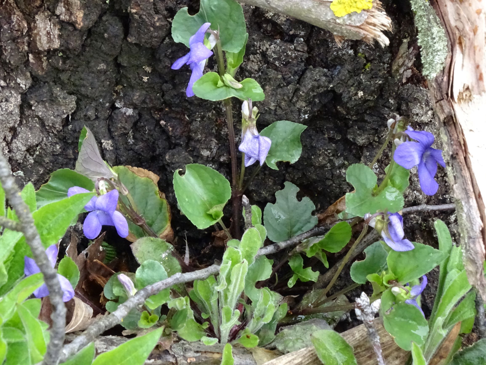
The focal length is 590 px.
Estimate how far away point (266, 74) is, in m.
0.217
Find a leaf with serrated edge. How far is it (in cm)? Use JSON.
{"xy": [288, 214], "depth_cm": 22.6}
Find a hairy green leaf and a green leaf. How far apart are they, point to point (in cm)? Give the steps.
Hairy green leaf: pixel (284, 142), depth ≈ 21.6 cm
Green leaf: pixel (443, 265), depth ≈ 20.3 cm
Offset in the image plane ≈ 6.9 cm
Depth offset = 21.6 − 20.3 = 1.3 cm
Total distance = √(offset in the image plane² + depth offset²) = √(6.9² + 1.3²) = 7.0 cm
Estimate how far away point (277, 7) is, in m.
0.199
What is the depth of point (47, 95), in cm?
21.3
